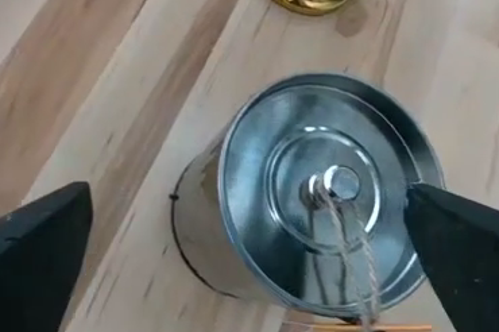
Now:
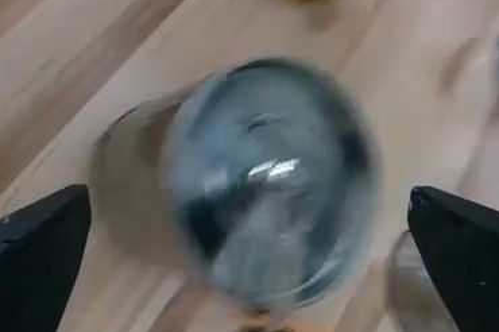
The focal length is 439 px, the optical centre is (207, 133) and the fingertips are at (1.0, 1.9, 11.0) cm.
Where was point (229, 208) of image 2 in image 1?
[291, 227]
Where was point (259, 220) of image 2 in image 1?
[323, 232]
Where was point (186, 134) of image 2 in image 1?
[226, 168]
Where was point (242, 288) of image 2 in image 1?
[325, 302]
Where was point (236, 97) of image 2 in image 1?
[273, 120]
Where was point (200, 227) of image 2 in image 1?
[267, 252]
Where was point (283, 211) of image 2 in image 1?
[343, 217]
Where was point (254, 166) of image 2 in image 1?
[305, 181]
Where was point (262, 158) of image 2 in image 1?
[312, 171]
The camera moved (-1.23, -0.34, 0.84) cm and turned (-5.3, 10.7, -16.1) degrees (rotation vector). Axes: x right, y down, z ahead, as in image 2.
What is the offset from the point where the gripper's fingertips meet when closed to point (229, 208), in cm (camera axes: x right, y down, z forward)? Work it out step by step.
Same point in image 1: (291, 227)
Lens distortion: small
Without the rotation = (291, 227) rotated by (5.3, -10.7, 16.1) degrees = (186, 192)
Parallax in x = 186 - 229 = -43 px
Pixels from centre = 186 - 207 = -21 px
Depth = (focal length · move right - pixels from centre · move ahead) / parallax = (439 · (-1.23) - (-21) · 0.84) / (-43) = (-539.97 - (-17.64)) / (-43) = -522.33 / (-43) = 12.1 cm
Right of the camera = (x - centre x) · depth / focal length = (229 - 207) · 12.1 / 439 = 0.6 cm
Down from the camera = (y - centre y) · depth / focal length = (208 - 133) · 12.1 / 439 = 2.1 cm
Offset = (right, down, depth) - fingertips = (0.6, 2.1, 12.1) - (1.0, 1.9, 11.0) = (-0.4, 0.2, 1.1) cm
Would the fingertips close on that exact spot? maybe
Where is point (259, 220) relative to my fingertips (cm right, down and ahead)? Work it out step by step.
Same point in image 1: (323, 232)
Lens distortion: small
Without the rotation = (323, 232) rotated by (5.3, -10.7, 16.1) degrees = (213, 204)
Parallax in x = 213 - 259 = -46 px
Pixels from centre = 213 - 207 = 6 px
Depth = (focal length · move right - pixels from centre · move ahead) / parallax = (439 · (-1.23) - 6 · 0.84) / (-46) = (-539.97 - 5.04) / (-46) = -545.01 / (-46) = 11.8 cm
Right of the camera = (x - centre x) · depth / focal length = (259 - 207) · 11.8 / 439 = 1.4 cm
Down from the camera = (y - centre y) · depth / focal length = (220 - 133) · 11.8 / 439 = 2.3 cm
Offset = (right, down, depth) - fingertips = (1.4, 2.3, 11.8) - (1.0, 1.9, 11.0) = (0.4, 0.4, 0.8) cm
Would the fingertips close on that exact spot? maybe
